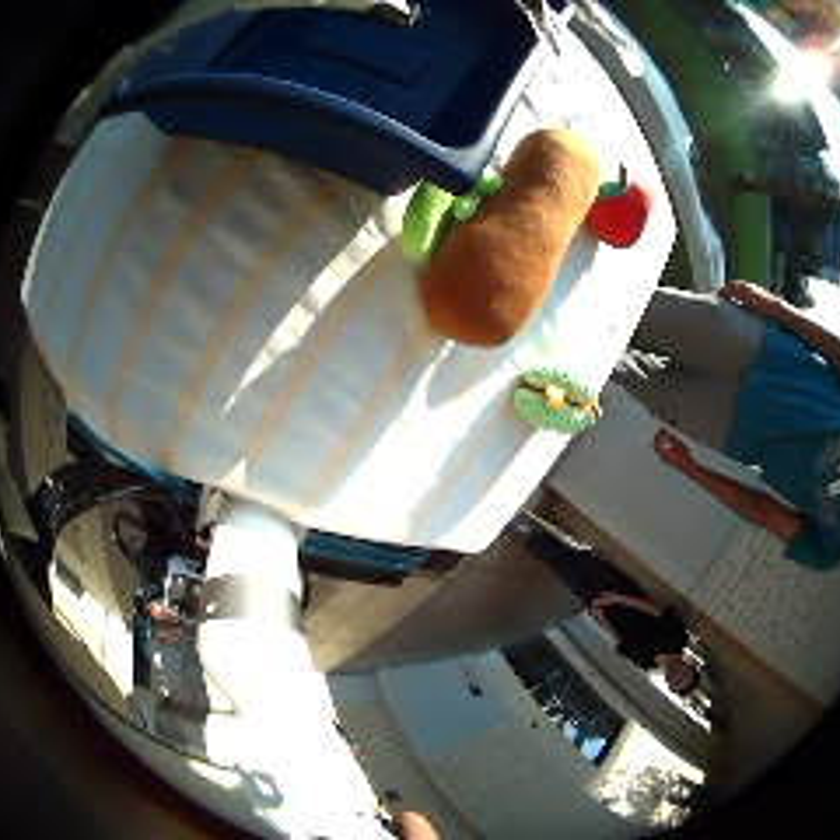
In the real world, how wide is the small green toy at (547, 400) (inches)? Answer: 2.5 in.
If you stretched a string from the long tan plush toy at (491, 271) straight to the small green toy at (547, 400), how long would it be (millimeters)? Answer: 161 mm.
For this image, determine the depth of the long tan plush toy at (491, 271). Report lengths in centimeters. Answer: 14.2 cm.
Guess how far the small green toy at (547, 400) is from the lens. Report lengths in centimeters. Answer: 26.1 cm.
